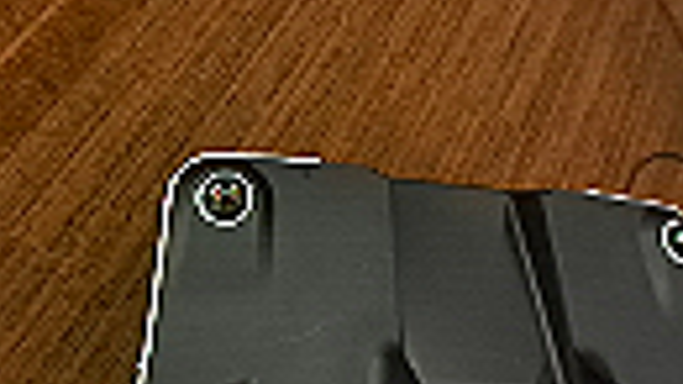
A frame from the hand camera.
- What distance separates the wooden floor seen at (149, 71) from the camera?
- Around 75.9 centimetres
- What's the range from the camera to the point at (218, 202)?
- Around 44.2 centimetres
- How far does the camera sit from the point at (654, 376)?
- Around 50.4 centimetres
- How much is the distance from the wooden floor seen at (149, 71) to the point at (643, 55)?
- Around 107.7 centimetres
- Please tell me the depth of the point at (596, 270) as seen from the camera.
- Around 53.6 centimetres
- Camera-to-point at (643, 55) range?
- Around 113.0 centimetres
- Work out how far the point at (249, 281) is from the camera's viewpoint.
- Around 42.8 centimetres
